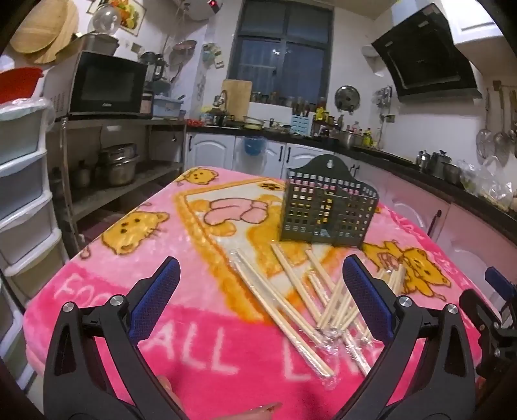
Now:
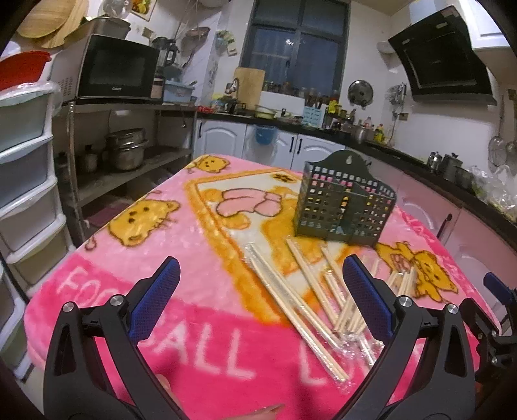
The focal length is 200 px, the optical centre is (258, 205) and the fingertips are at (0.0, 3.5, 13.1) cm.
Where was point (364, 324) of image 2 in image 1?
[349, 321]
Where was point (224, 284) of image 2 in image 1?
[210, 286]
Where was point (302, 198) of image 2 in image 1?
[285, 204]
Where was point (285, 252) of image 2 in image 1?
[270, 255]
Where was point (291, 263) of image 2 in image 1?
[275, 266]
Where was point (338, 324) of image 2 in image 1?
[321, 321]
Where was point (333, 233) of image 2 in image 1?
[317, 236]
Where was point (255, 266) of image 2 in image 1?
[240, 269]
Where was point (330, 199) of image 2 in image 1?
[312, 203]
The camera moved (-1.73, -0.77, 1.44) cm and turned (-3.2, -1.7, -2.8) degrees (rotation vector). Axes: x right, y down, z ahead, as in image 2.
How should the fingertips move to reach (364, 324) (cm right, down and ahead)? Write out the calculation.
In image 1: (349, 321)
Lens distortion: too large to triangulate
Estimated depth: about 17.2 cm
Right of the camera: about 11.9 cm
Down from the camera: about 13.4 cm
Offset = (right, down, depth) - fingertips = (11.9, 13.4, 17.2) - (0.0, 3.5, 13.1) = (11.9, 9.9, 4.1) cm
Between the fingers? no
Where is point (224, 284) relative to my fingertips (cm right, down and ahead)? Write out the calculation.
In image 1: (210, 286)
Lens distortion: too large to triangulate
Estimated depth: about 21.8 cm
Right of the camera: about -3.9 cm
Down from the camera: about 9.2 cm
Offset = (right, down, depth) - fingertips = (-3.9, 9.2, 21.8) - (0.0, 3.5, 13.1) = (-3.9, 5.7, 8.7) cm
Between the fingers? no
